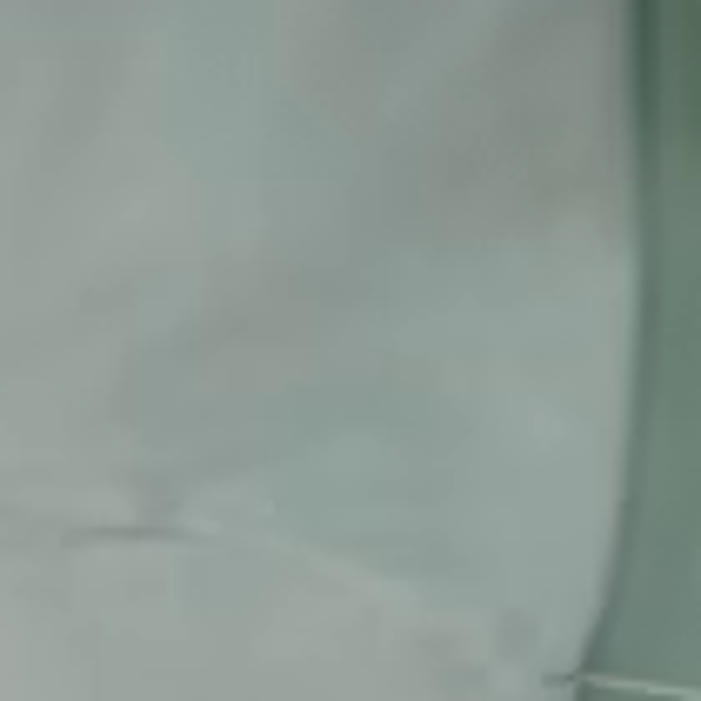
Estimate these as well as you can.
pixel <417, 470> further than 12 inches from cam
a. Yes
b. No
b
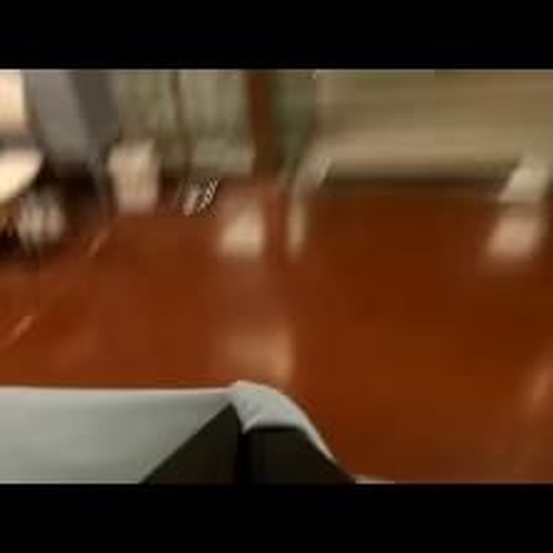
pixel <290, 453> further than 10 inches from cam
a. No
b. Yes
a
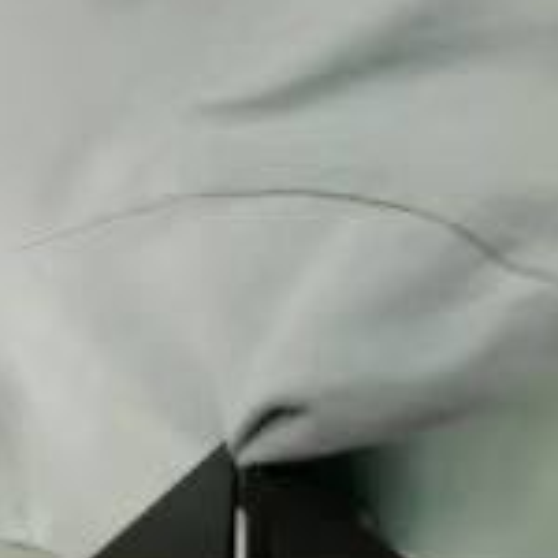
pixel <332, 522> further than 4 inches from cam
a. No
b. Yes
b
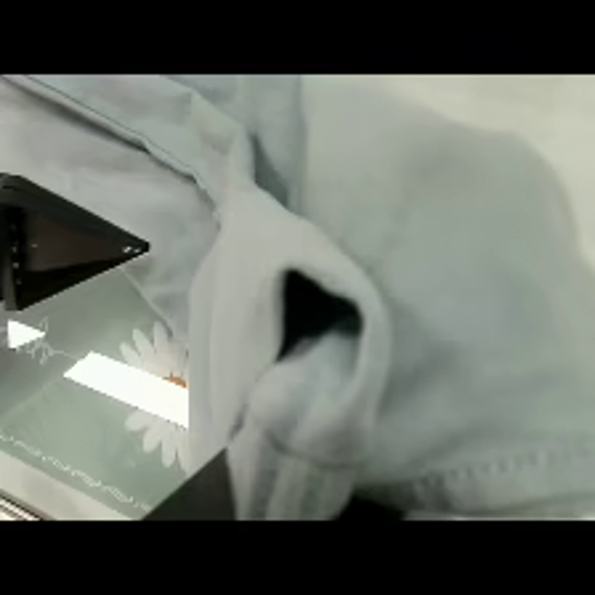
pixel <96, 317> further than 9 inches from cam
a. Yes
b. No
a
